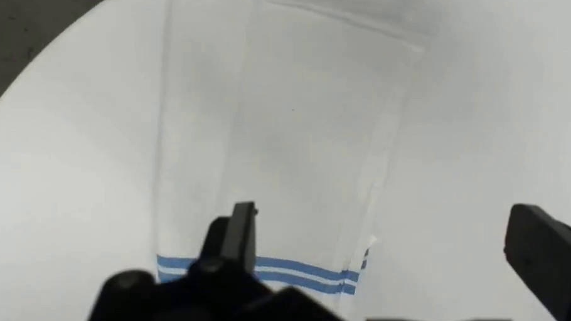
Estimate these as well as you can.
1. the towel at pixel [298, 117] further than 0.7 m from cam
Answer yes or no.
No.
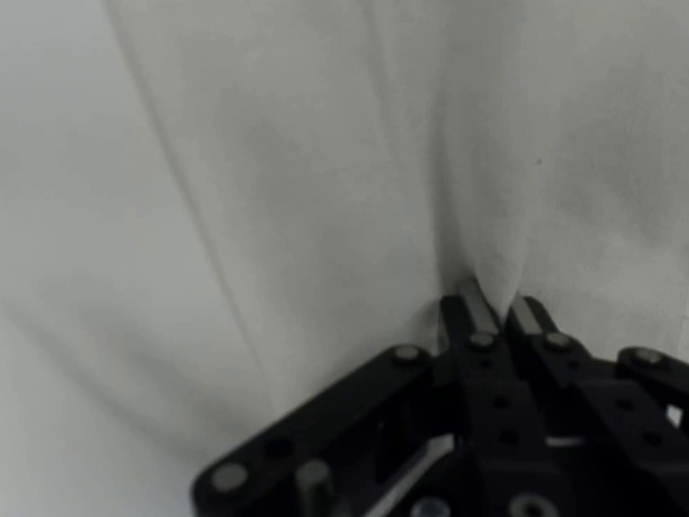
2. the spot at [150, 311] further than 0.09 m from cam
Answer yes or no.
Yes.
